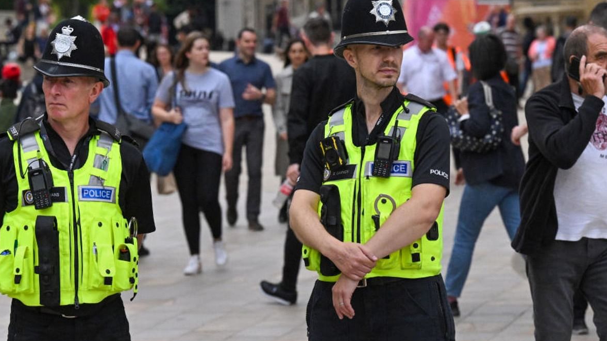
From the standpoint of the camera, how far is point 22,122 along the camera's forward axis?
424 cm

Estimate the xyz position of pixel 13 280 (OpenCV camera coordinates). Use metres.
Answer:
(-0.96, 0.36, 4.02)

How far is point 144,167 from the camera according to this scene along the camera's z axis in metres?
4.34

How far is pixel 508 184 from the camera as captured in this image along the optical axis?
756cm

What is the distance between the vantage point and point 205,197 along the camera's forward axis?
932 cm

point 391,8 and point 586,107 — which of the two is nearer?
point 391,8

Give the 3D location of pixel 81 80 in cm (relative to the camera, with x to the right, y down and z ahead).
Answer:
(-77, -31, 422)

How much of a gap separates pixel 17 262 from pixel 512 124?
169 inches

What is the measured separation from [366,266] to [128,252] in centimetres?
84

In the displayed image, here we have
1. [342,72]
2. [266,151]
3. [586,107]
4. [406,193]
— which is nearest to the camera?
[406,193]

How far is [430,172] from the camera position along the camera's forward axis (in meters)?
3.98

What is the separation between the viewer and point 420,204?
3.92 m

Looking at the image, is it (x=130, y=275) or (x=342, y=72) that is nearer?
(x=130, y=275)

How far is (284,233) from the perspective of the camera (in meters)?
11.6

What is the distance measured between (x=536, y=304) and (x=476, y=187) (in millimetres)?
2392

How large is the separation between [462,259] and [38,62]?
158 inches

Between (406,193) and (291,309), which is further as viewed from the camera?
(291,309)

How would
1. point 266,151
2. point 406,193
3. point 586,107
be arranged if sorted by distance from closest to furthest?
1. point 406,193
2. point 586,107
3. point 266,151

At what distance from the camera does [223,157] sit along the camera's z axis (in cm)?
954

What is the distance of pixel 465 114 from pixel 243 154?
10.4 metres

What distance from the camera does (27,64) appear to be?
3517cm

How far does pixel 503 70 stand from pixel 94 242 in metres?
4.68

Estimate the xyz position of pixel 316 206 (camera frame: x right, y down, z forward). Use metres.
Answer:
(0.04, 0.12, 4.14)
